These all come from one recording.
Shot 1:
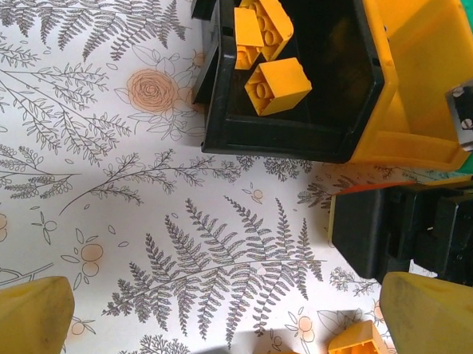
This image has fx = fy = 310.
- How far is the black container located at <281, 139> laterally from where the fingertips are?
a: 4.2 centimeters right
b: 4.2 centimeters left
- a
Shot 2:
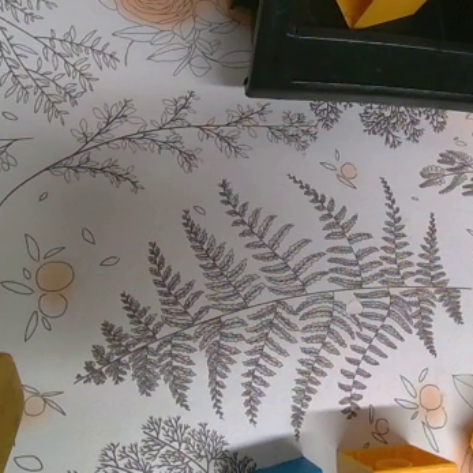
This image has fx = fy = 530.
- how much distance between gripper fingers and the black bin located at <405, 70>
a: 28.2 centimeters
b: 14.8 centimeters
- b
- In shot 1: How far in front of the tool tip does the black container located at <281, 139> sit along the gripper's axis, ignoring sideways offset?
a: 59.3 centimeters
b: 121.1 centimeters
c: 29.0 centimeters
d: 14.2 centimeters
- d
